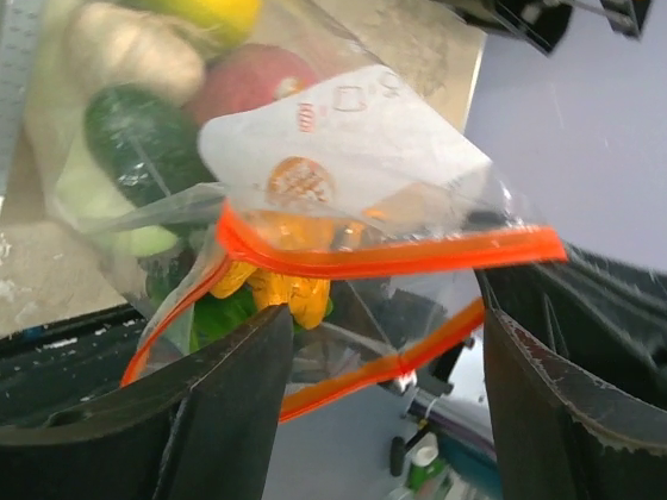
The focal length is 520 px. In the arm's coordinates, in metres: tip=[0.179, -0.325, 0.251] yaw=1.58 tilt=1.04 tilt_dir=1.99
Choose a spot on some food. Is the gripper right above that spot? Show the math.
Food: at (105, 54)
Going straight down, the gripper lands at: (3, 156)
Gap right in the picture ≈ 0.015 m
Gap up in the picture ≈ 0.058 m
Picture right, in the arm's axes = (cos(yaw), sin(yaw)) = (cos(1.58), sin(1.58)) = (-0.009, 1.000)
Picture up, in the arm's axes = (-sin(yaw), cos(yaw)) = (-1.000, -0.009)
Move = gap right · picture right + gap up · picture up = 0.015 · (-0.009, 1.000) + 0.058 · (-1.000, -0.009) = (-0.058, 0.014) m
Target = tip + move = (0.179, -0.325) + (-0.058, 0.014) = (0.121, -0.311) m
Length of the move = √((-0.058)² + 0.014²) = 0.060 m
Lined up (within 0.02 m)? 0.060 ≥ 0.02, so no
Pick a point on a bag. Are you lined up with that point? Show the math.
Bag: at (262, 181)
Going straight down, the gripper lands at: (3, 156)
Gap right in the picture ≈ 0.008 m
Gap up in the picture ≈ 0.027 m (as if seen from straight overhead; perspective puts the point's pixel below the landing spot)
Picture right, in the arm's axes = (cos(yaw), sin(yaw)) = (cos(1.58), sin(1.58)) = (-0.009, 1.000)
Picture up, in the arm's axes = (-sin(yaw), cos(yaw)) = (-1.000, -0.009)
Move = gap right · picture right + gap up · picture up = 0.008 · (-0.009, 1.000) + 0.027 · (-1.000, -0.009) = (-0.027, 0.008) m
Target = tip + move = (0.179, -0.325) + (-0.027, 0.008) = (0.152, -0.317) m
Length of the move = √((-0.027)² + 0.008²) = 0.028 m
Lined up (within 0.02 m)? 0.028 ≥ 0.02, so no
